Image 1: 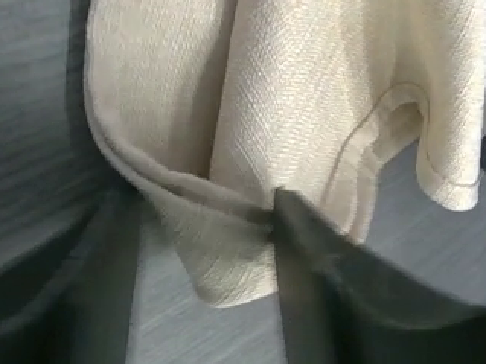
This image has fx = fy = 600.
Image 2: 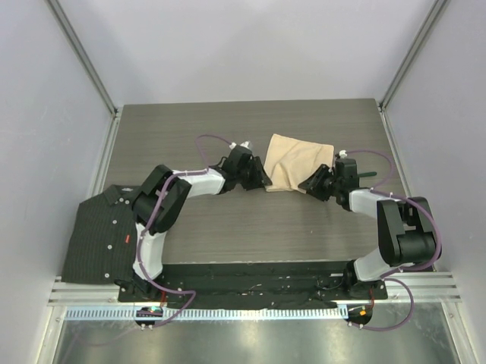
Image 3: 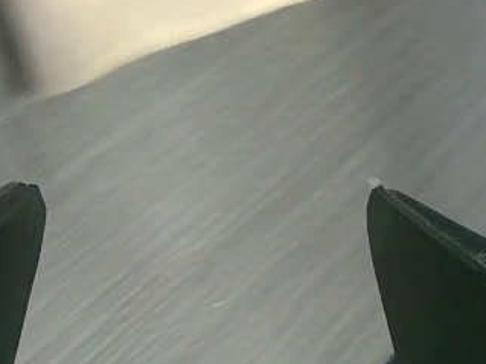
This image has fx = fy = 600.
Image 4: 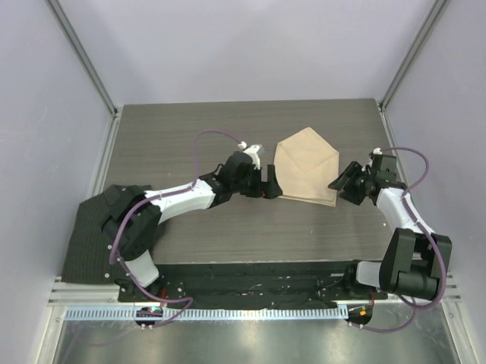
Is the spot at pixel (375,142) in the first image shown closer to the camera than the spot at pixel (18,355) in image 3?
yes

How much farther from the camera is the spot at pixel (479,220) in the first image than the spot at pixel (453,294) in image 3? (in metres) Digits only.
0.212

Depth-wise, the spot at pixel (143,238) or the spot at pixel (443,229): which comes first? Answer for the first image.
spot at pixel (143,238)

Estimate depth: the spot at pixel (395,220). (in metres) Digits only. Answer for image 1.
0.254

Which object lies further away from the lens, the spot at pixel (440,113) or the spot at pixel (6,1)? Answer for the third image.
spot at pixel (440,113)

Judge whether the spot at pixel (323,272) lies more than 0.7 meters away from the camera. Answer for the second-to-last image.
no

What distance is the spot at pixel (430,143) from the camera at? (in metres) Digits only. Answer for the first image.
0.186

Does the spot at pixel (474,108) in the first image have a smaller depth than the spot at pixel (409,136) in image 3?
yes

